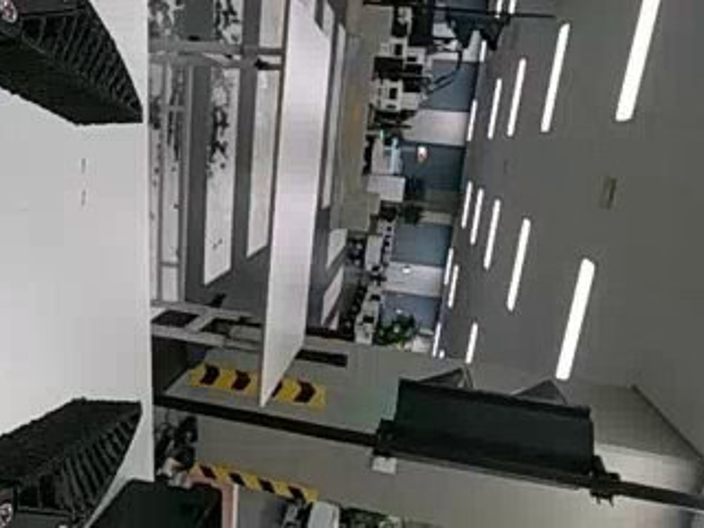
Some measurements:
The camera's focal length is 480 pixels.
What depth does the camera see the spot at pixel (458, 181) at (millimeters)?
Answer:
12828 mm.
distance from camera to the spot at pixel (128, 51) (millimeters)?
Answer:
569 mm.
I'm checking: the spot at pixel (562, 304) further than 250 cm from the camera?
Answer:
Yes.
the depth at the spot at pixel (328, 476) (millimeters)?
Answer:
2712 mm.
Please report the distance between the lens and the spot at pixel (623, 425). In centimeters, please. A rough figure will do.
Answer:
268 cm.
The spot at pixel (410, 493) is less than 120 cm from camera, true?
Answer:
No.
